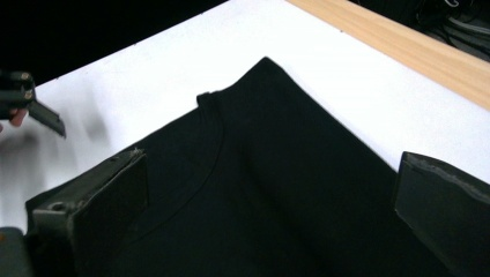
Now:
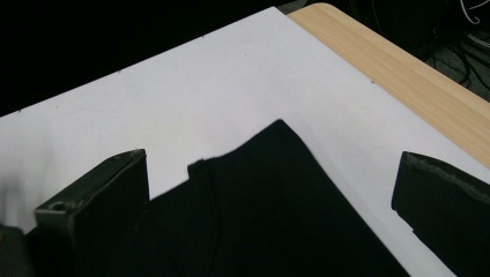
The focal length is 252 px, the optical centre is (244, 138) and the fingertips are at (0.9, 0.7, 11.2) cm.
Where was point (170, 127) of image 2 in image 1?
[180, 78]
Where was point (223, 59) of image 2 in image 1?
[220, 27]
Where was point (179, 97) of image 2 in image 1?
[186, 57]
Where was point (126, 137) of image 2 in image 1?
[146, 88]
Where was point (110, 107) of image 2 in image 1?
[130, 69]
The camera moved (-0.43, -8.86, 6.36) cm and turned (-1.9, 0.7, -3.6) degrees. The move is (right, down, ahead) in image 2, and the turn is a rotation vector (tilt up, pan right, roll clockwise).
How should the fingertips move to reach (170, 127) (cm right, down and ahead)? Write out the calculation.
Same point in image 1: (180, 78)
Lens distortion: small
Without the rotation = (180, 78) rotated by (1.9, -0.7, 3.6) degrees = (180, 65)
Shift in y = 65 - 127 = -62 px
Pixels from centre = 65 - 138 = -73 px
Depth = (focal length * move down - pixels from centre * move ahead) / shift = (252 * (-8.86) - (-73) * 6.36) / (-62) = (-2232.72 - (-464.28)) / (-62) = -1768.44 / (-62) = 28.5 cm
Right of the camera = (x - centre x) * depth / focal length = (170 - 244) * 28.5 / 252 = -8.4 cm
Down from the camera = (y - centre y) * depth / focal length = (127 - 138) * 28.5 / 252 = -1.2 cm
From the fingertips = (right, down, depth) - fingertips = (-8.4, -1.2, 28.5) - (0.9, 0.7, 11.2) = (-9.3, -1.9, 17.3) cm
Would the fingertips close on that exact spot? no
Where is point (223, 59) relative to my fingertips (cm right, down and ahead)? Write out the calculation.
Same point in image 1: (220, 27)
Lens distortion: small
Without the rotation = (220, 27) rotated by (1.9, -0.7, 3.6) degrees = (224, 15)
Shift in y = 15 - 59 = -44 px
Pixels from centre = 15 - 138 = -123 px
Depth = (focal length * move down - pixels from centre * move ahead) / shift = (252 * (-8.86) - (-123) * 6.36) / (-44) = (-2232.72 - (-782.28)) / (-44) = -1450.44 / (-44) = 33.0 cm
Right of the camera = (x - centre x) * depth / focal length = (223 - 244) * 33.0 / 252 = -2.8 cm
Down from the camera = (y - centre y) * depth / focal length = (59 - 138) * 33.0 / 252 = -10.3 cm
From the fingertips = (right, down, depth) - fingertips = (-2.8, -10.3, 33.0) - (0.9, 0.7, 11.2) = (-3.7, -11.0, 21.8) cm
Would the fingertips close on that exact spot? no
